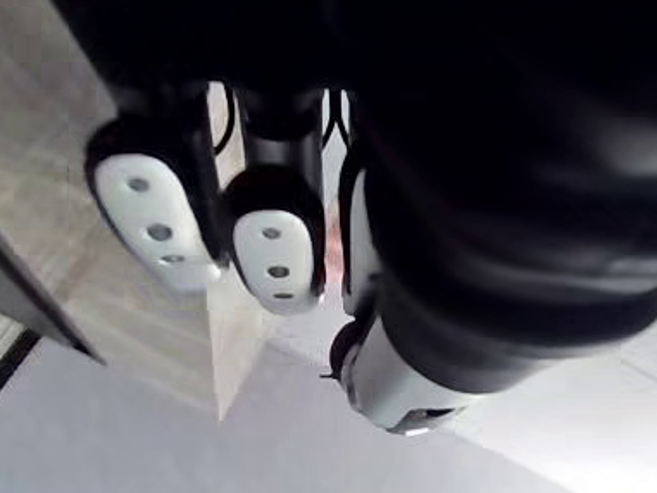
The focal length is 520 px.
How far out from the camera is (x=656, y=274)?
0.195ft

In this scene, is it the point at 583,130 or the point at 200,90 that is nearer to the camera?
the point at 583,130

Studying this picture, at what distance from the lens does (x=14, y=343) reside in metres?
1.64

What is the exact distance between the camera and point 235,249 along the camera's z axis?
10.7 centimetres

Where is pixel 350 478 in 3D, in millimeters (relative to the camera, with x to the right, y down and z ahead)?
(65, 649, 1385)

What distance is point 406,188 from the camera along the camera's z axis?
6.5 cm

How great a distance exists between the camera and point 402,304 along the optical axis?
75 millimetres

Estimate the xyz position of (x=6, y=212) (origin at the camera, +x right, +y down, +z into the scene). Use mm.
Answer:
(-165, -16, 287)

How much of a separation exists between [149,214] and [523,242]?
69 millimetres

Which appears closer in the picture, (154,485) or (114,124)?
(114,124)

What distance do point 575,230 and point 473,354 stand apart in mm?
25

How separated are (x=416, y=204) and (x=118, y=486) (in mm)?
1599

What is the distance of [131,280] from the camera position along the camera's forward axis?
29.2 centimetres

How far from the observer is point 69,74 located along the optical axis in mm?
160

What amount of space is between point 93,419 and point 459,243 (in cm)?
166.6

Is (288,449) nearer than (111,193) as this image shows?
No

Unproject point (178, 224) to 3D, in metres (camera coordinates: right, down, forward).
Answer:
(-0.028, -0.004, 0.102)

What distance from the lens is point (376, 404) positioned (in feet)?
0.37

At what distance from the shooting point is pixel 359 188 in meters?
0.07

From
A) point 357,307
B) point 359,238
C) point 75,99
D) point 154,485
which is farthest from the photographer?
point 154,485

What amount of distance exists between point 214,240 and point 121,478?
154.4 cm

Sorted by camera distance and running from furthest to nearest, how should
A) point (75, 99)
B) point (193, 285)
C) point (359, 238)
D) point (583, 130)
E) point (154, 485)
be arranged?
point (154, 485) > point (75, 99) > point (193, 285) > point (359, 238) > point (583, 130)
